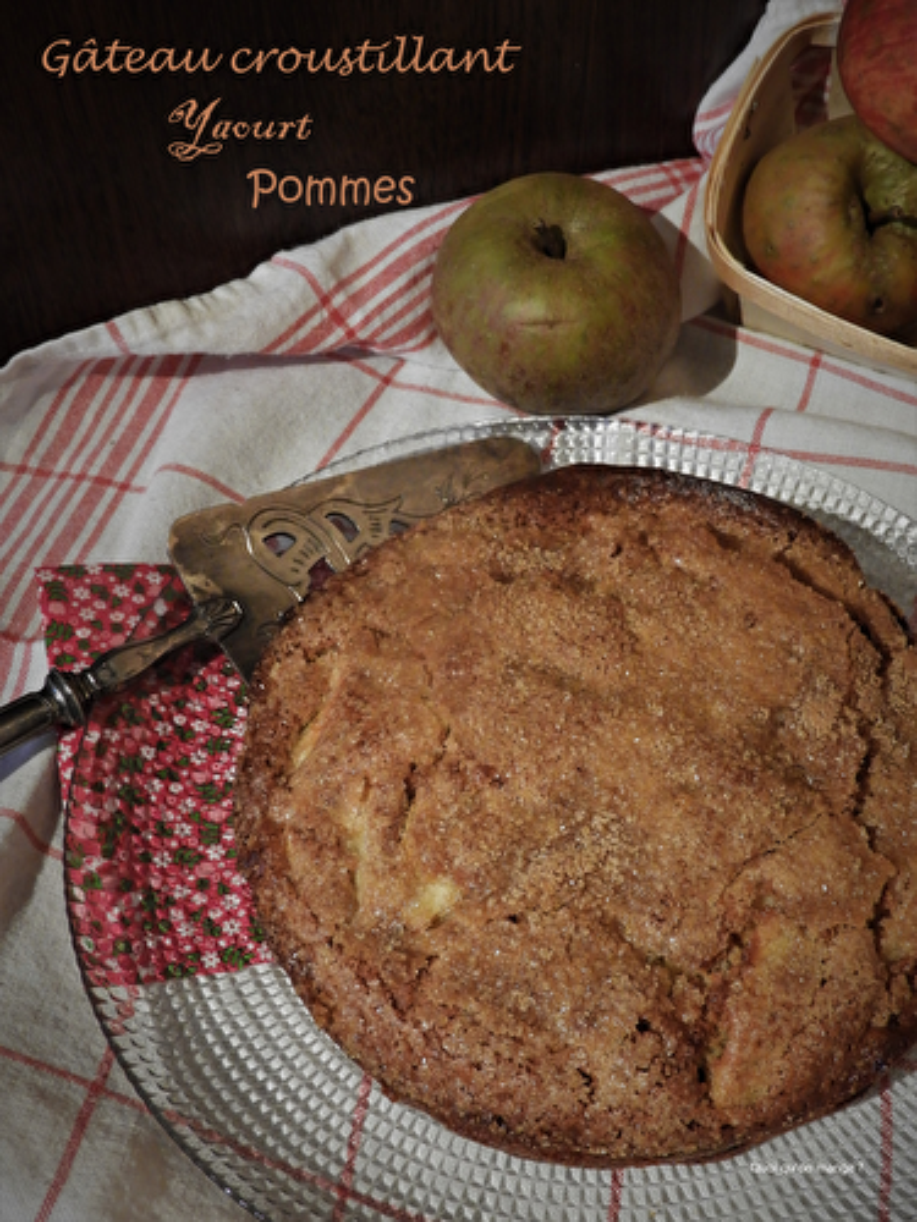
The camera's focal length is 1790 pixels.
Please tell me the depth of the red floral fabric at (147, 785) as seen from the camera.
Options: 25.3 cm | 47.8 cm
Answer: 47.8 cm
